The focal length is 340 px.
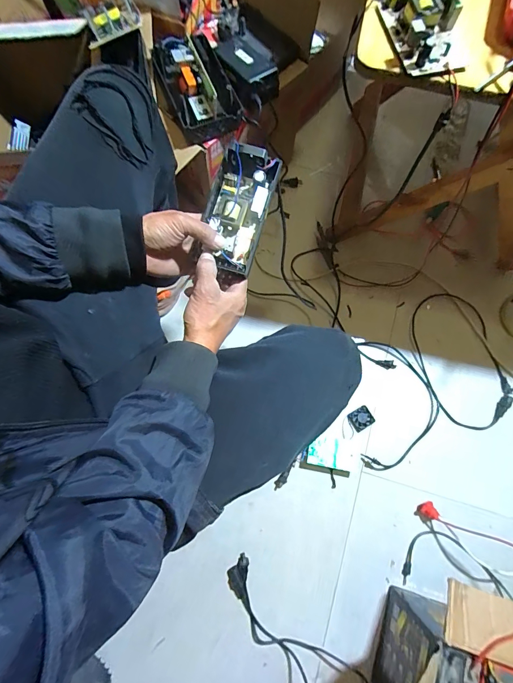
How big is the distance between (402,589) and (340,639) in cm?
17.2

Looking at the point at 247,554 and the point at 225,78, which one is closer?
the point at 225,78

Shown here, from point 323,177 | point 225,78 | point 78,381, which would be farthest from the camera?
point 323,177

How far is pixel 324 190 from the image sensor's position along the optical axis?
99.4cm

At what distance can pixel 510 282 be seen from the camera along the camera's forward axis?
2.994ft

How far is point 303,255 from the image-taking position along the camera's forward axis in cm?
95.2

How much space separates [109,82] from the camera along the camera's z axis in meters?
0.42

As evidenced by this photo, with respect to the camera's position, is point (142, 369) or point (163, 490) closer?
point (163, 490)

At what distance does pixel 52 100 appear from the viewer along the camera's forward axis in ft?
2.66

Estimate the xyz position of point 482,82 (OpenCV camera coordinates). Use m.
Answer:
(0.275, -0.316, 0.416)

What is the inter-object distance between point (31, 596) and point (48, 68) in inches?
39.46

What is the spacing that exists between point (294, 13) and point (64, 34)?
46.2cm

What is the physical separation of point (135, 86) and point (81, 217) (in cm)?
19.8

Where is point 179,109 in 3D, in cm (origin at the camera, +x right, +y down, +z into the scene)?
(-14.8, -44.5, 65.5)

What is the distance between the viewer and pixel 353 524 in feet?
2.65

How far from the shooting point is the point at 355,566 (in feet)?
2.56

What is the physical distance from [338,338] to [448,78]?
13.51 inches

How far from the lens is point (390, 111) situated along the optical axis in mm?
1015

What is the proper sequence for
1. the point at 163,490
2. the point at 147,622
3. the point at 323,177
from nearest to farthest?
1. the point at 163,490
2. the point at 147,622
3. the point at 323,177

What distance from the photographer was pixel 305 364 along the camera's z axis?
46.9cm

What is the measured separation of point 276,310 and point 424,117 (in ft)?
2.26

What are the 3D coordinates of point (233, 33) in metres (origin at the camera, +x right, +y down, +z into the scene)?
(-0.048, -0.652, 0.721)
